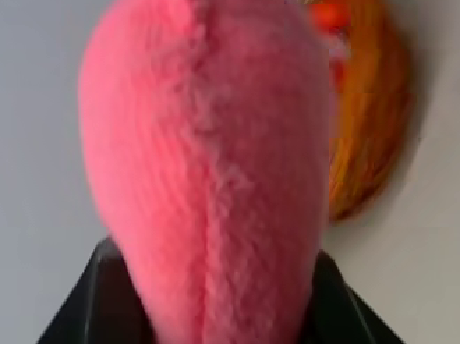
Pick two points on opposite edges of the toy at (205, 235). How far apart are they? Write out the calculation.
Actual size ≈ 2.5 cm
Edge pixels: (112, 235), (321, 235)
Size in pixels = 321 − 112 = 209 px
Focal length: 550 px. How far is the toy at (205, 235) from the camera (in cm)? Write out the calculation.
Depth = focal length × actual size / size in pixels = 550 × 2.5 / 209 = 6.6 cm
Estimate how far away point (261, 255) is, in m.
0.061
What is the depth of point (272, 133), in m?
0.061
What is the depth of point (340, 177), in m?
0.378
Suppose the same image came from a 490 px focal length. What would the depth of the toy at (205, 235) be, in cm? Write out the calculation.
Depth = focal length × actual size / size in pixels = 490 × 2.5 / 209 = 5.9 cm
